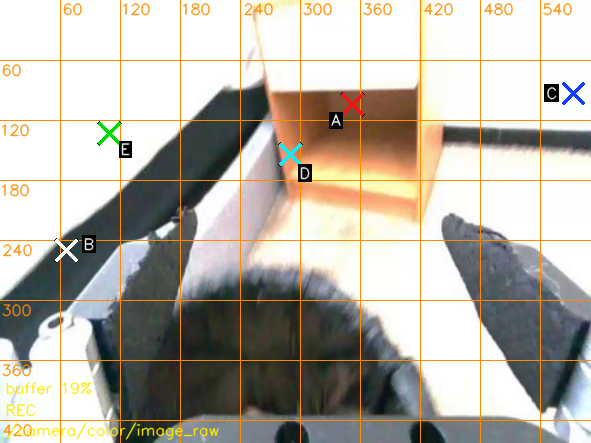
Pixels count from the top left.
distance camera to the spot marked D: 896 millimeters.
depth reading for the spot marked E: 492 millimeters.
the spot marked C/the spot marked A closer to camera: The spot marked C.
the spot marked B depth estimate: 475 millimeters.
